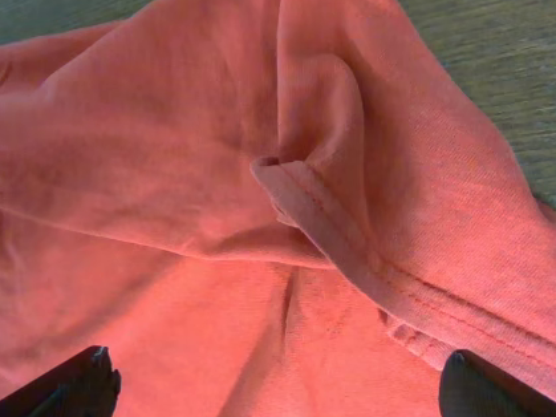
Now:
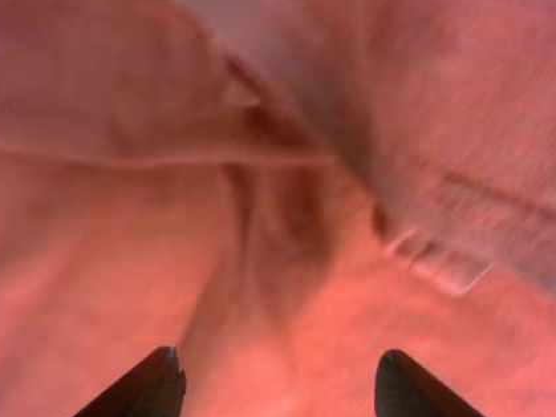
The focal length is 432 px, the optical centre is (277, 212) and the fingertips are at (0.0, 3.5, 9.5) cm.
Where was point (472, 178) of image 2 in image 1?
[441, 287]
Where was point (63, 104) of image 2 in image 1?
[163, 212]
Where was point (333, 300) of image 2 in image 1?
[348, 368]
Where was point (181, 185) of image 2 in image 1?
[241, 275]
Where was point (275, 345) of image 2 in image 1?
[302, 401]
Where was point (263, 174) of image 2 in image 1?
[299, 272]
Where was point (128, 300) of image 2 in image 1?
[193, 356]
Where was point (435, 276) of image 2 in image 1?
[422, 356]
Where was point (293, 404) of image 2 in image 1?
out of view
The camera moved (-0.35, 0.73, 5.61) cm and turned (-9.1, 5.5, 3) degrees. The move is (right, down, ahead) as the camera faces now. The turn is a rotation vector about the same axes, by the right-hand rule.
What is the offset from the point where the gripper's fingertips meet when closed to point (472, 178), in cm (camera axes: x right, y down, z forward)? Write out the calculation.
In image 1: (441, 287)
Lens distortion: small
Corrected for the turn = (441, 287) rotated by (9.1, -5.5, -3) degrees = (395, 209)
Parallax in x = 395 - 472 = -77 px
Pixels from centre = 395 - 277 = 118 px
Depth = (focal length · move right - pixels from centre · move ahead) / parallax = (432 · (-0.35) - 118 · 5.61) / (-77) = (-151.2 - 661.98) / (-77) = -813.18 / (-77) = 10.6 cm
Right of the camera = (x - centre x) · depth / focal length = (472 - 277) · 10.6 / 432 = 4.8 cm
Down from the camera = (y - centre y) · depth / focal length = (178 - 212) · 10.6 / 432 = -0.8 cm
Offset = (right, down, depth) - fingertips = (4.8, -0.8, 10.6) - (0.0, 3.5, 9.5) = (4.8, -4.3, 1.1) cm
Between the fingers? no
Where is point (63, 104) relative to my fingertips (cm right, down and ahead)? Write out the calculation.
In image 1: (163, 212)
Lens distortion: small
Corrected for the turn = (163, 212) rotated by (9.1, -5.5, -3) degrees = (114, 149)
Parallax in x = 114 - 63 = 51 px
Pixels from centre = 114 - 277 = -163 px
Depth = (focal length · move right - pixels from centre · move ahead) / parallax = (432 · (-0.35) - (-163) · 5.61) / 51 = (-151.2 - (-914.43)) / 51 = 763.23 / 51 = 15.0 cm
Right of the camera = (x - centre x) · depth / focal length = (63 - 277) · 15.0 / 432 = -7.4 cm
Down from the camera = (y - centre y) · depth / focal length = (104 - 212) · 15.0 / 432 = -3.8 cm
Offset = (right, down, depth) - fingertips = (-7.4, -3.8, 15.0) - (0.0, 3.5, 9.5) = (-7.4, -7.3, 5.5) cm
Between the fingers? no
